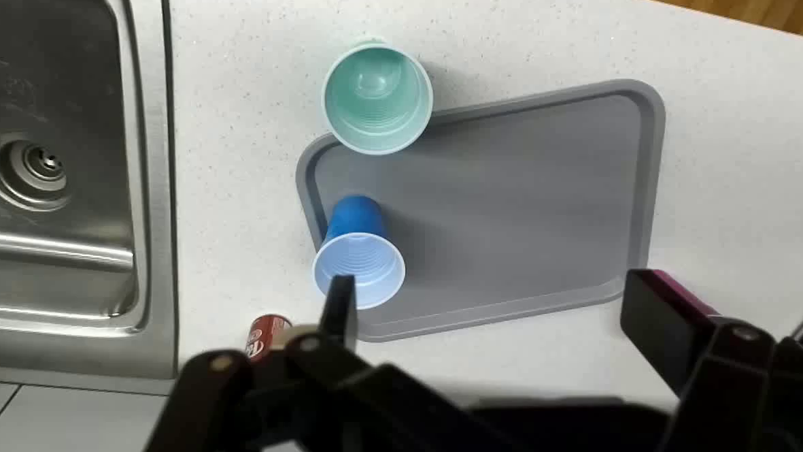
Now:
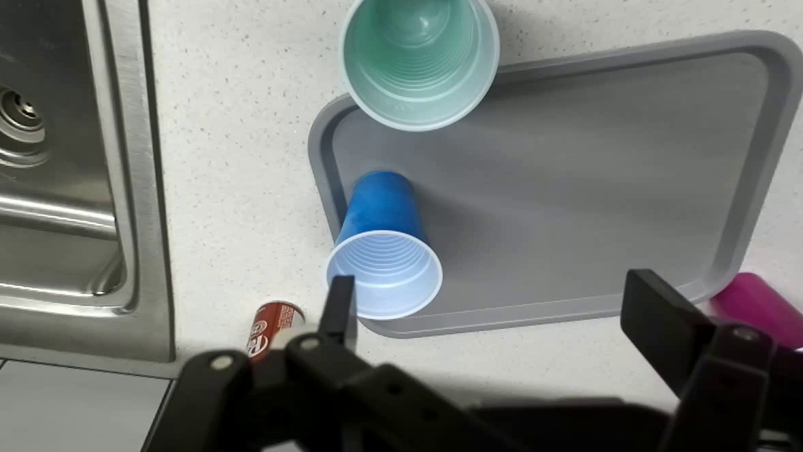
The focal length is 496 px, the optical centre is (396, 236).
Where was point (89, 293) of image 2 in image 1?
[105, 315]
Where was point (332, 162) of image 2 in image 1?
[314, 188]
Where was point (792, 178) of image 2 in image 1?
[673, 188]
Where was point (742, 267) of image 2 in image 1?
[648, 265]
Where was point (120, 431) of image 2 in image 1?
[128, 441]
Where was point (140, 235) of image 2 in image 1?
[153, 259]
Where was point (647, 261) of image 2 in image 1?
[574, 264]
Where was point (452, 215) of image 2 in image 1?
[413, 230]
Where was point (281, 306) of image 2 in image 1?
[273, 318]
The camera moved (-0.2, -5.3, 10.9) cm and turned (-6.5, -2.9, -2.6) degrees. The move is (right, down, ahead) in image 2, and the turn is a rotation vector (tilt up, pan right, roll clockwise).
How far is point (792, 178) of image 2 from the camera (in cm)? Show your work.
Match in image 1: (673, 188)
Lens distortion: small
Corrected for the turn = (673, 188) rotated by (6.5, 2.9, 2.6) degrees = (715, 142)
Parallax in x = 715 - 792 = -77 px
Pixels from centre = 715 - 396 = 319 px
Depth = (focal length * move right - pixels from centre * move ahead) / parallax = (496 * (-0.2) - 319 * 10.9) / (-77) = (-99.2 - 3477.1) / (-77) = -3576.3 / (-77) = 46.4 cm
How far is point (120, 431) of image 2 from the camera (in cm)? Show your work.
Match in image 1: (128, 441)
Lens distortion: small
Corrected for the turn = (128, 441) rotated by (6.5, 2.9, 2.6) degrees = (162, 363)
Parallax in y = 363 - 431 = -68 px
Pixels from centre = 363 - 236 = 127 px
Depth = (focal length * move down - pixels from centre * move ahead) / parallax = (496 * (-5.3) - 127 * 10.9) / (-68) = (-2628.8 - 1384.3) / (-68) = -4013.1 / (-68) = 59.0 cm
